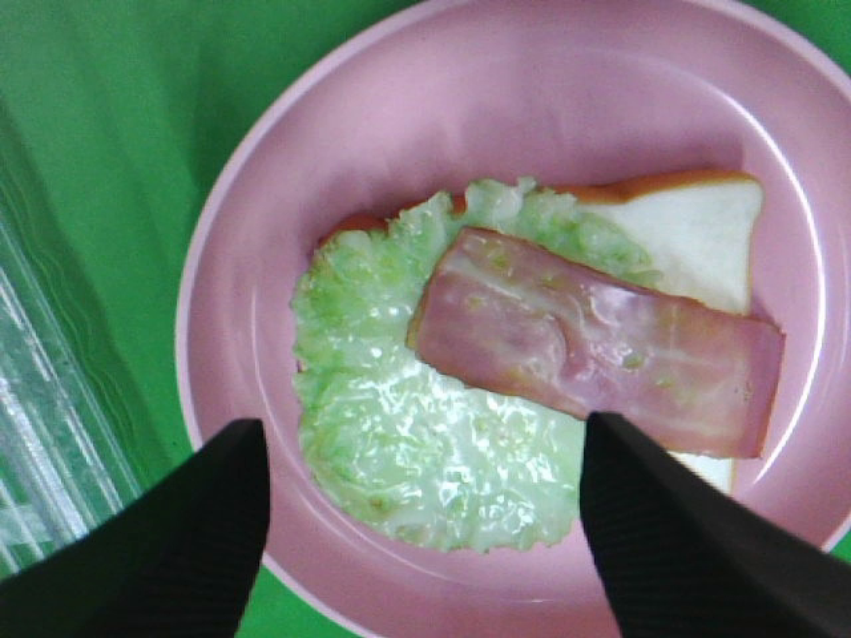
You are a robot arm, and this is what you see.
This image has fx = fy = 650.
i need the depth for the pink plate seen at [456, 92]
That's 17.9cm.
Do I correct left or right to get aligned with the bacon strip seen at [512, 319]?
Hmm, right.
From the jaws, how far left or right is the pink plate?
Around 1.0cm to the right.
